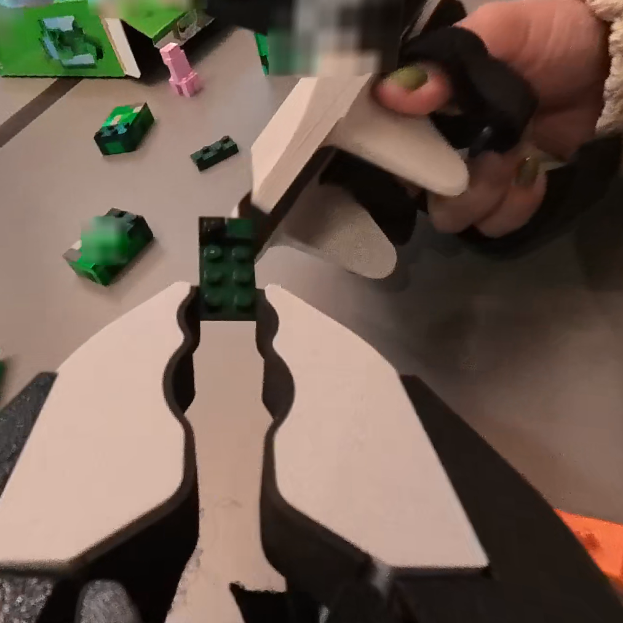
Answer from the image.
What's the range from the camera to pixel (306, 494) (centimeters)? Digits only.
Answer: 7.2
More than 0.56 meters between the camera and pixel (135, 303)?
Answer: No.
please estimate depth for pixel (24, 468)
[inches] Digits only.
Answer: 2.7
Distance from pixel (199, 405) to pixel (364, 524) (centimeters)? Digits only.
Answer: 16.6
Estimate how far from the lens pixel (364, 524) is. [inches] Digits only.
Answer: 2.7
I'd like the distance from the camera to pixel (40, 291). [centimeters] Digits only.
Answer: 29.9
